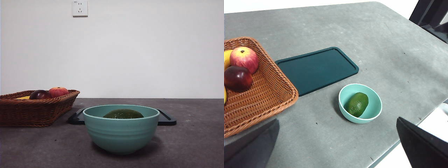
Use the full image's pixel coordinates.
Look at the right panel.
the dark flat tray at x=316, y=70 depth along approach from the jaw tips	424 mm.
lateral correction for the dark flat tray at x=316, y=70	Left.
